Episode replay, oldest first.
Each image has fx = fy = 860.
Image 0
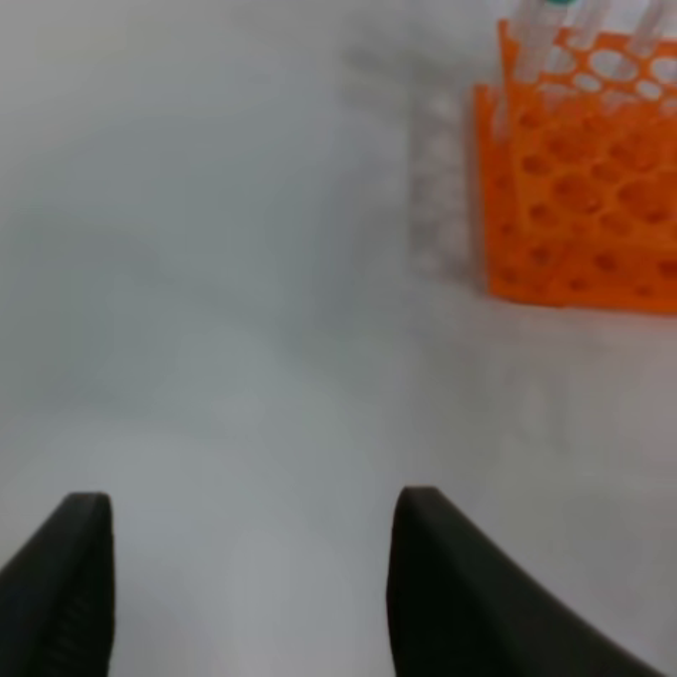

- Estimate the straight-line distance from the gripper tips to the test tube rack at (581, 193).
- 38 centimetres away.
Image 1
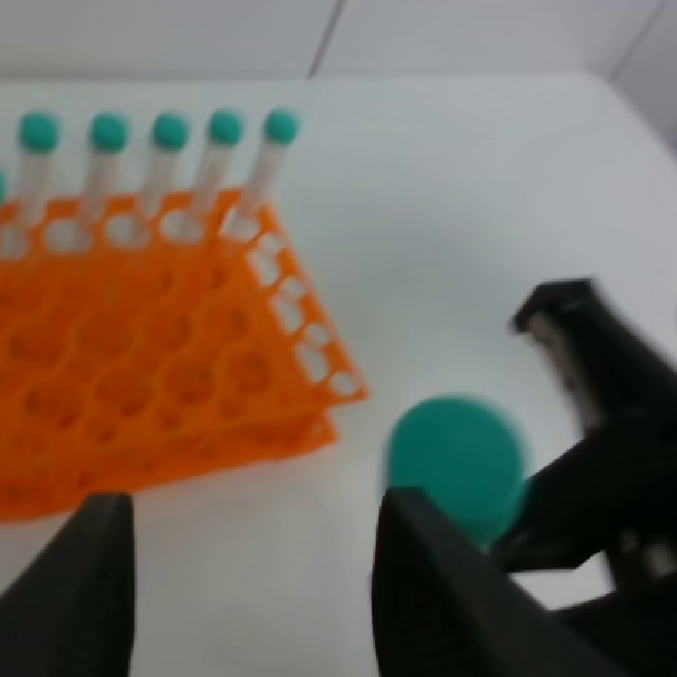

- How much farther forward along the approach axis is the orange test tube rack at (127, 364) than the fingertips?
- Roughly 30 centimetres.
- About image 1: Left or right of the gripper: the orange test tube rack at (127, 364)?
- From what I can see, left.
